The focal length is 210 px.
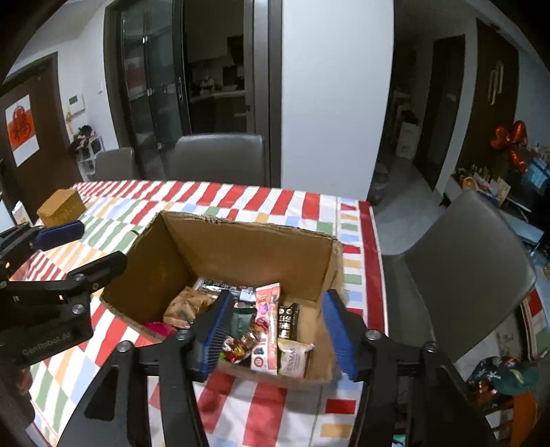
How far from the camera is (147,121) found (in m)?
1.365

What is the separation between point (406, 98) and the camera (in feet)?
7.951

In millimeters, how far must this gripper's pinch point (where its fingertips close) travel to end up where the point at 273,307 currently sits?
153

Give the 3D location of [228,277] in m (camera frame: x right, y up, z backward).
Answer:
(-0.077, -0.063, -0.320)

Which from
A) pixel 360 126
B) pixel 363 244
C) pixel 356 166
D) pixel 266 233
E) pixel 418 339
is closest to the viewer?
pixel 266 233

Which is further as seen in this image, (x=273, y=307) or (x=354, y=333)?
(x=273, y=307)

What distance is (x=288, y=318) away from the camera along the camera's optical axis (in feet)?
0.889

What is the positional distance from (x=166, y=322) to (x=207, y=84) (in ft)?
12.819

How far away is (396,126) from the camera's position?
8.770 ft

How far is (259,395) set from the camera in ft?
0.721

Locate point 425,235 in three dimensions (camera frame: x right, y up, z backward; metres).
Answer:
(0.481, 0.006, -0.573)

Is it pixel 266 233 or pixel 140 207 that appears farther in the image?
pixel 140 207

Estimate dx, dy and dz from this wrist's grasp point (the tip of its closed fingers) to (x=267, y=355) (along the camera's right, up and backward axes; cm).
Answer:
(-1.4, -10.9, -10.2)

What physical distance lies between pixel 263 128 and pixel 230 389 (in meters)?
1.441

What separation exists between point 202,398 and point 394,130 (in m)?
3.779

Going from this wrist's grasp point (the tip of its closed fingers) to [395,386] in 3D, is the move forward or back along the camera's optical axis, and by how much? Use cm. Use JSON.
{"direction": "back", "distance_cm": 8.1}

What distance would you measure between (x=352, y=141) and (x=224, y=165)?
81.7cm

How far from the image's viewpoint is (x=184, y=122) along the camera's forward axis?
1.312 m

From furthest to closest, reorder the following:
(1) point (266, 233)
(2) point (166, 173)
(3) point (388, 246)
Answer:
1. (2) point (166, 173)
2. (3) point (388, 246)
3. (1) point (266, 233)

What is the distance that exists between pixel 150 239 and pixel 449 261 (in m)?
0.696

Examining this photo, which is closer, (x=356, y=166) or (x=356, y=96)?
(x=356, y=96)

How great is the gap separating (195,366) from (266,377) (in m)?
0.096

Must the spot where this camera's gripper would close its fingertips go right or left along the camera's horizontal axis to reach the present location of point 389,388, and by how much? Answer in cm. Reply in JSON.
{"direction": "right", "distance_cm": 3.4}

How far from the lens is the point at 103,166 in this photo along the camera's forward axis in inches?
28.12

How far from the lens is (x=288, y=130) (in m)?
1.152

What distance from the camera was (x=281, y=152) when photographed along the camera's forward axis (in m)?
1.268

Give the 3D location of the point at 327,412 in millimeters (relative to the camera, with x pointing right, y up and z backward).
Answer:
(63, -227, -199)
